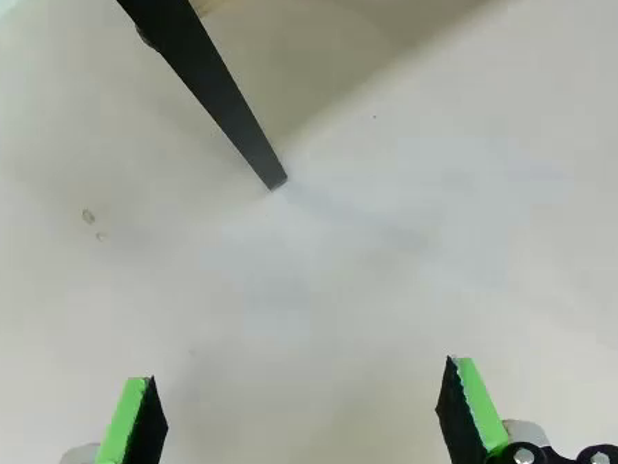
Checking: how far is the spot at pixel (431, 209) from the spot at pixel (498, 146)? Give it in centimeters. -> Looks like 4.9 centimeters.
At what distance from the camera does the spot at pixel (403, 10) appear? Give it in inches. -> About 9.8 inches.
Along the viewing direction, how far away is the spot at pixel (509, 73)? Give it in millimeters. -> I'd say 241 millimeters.
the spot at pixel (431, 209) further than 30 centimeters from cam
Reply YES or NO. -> NO
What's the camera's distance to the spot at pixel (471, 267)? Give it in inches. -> Roughly 9.1 inches.
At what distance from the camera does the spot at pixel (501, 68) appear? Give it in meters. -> Depth: 0.241 meters.
